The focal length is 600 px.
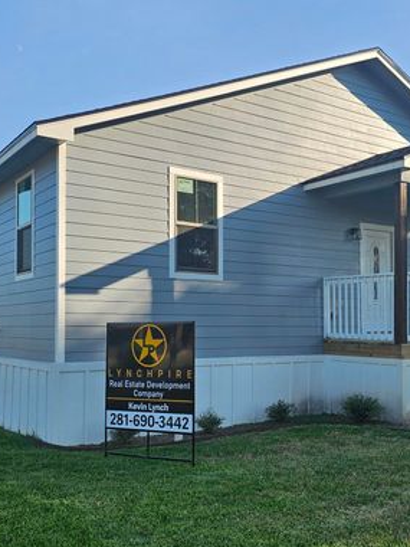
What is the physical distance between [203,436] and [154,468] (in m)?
2.15

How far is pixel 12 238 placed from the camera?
33.0 ft

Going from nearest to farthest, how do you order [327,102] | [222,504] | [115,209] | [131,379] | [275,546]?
[275,546]
[222,504]
[131,379]
[115,209]
[327,102]

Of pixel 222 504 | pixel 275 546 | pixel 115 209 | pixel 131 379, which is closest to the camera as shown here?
pixel 275 546

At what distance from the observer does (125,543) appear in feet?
13.0

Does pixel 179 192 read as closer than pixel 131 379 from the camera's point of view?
No

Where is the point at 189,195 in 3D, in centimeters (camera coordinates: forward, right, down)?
(915, -23, -117)

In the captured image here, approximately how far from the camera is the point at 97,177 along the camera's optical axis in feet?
27.3

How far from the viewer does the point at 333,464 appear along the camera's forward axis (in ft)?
20.3

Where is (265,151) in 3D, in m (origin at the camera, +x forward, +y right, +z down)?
(9.94, 1.00, -1.99)

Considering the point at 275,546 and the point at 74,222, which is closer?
the point at 275,546

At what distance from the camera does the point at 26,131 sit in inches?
319

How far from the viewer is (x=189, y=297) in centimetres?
898

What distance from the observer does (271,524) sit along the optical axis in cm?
424

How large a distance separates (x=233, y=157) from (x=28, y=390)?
15.3 feet

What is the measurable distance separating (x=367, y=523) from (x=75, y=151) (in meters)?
5.91

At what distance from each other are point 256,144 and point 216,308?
279 cm

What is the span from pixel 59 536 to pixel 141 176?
18.3ft

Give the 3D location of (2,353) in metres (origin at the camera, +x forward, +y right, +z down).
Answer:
(10.22, -3.32, 1.32)

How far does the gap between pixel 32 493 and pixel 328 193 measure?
6.81 metres

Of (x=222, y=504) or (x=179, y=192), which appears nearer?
(x=222, y=504)

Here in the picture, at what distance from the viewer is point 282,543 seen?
3856 mm

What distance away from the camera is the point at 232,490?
5.22m
